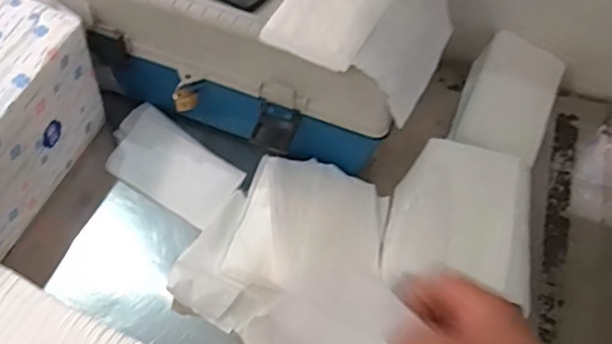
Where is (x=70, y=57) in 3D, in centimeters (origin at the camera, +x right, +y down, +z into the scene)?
(-23.9, -11.7, 56.1)

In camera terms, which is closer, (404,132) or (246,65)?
(246,65)

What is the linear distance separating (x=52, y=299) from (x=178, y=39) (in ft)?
0.93

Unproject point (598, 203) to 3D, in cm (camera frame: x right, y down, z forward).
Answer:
(30.9, 3.8, 70.7)

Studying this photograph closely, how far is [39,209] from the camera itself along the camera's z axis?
601 mm

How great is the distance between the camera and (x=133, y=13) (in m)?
0.57

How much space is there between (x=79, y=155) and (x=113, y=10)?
18.1 centimetres

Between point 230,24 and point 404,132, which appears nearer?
point 230,24

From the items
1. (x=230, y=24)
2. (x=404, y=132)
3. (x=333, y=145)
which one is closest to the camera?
(x=230, y=24)

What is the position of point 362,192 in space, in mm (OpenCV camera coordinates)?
(58, 24, 668)

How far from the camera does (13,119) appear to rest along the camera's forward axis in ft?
1.66

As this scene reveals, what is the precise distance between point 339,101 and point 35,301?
342 mm

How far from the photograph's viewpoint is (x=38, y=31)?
545mm

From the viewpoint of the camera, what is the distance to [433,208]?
0.57m

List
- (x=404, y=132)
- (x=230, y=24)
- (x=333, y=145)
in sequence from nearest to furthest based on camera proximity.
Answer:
1. (x=230, y=24)
2. (x=333, y=145)
3. (x=404, y=132)

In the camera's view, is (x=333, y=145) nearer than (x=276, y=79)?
No

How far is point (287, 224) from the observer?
1.999 feet

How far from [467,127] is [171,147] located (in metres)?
0.33

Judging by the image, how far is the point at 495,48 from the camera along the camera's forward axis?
728 mm

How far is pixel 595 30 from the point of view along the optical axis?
71.5 centimetres

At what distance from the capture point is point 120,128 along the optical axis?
2.209ft

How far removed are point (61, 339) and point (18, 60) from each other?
0.883 ft

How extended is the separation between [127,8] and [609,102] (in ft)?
1.89
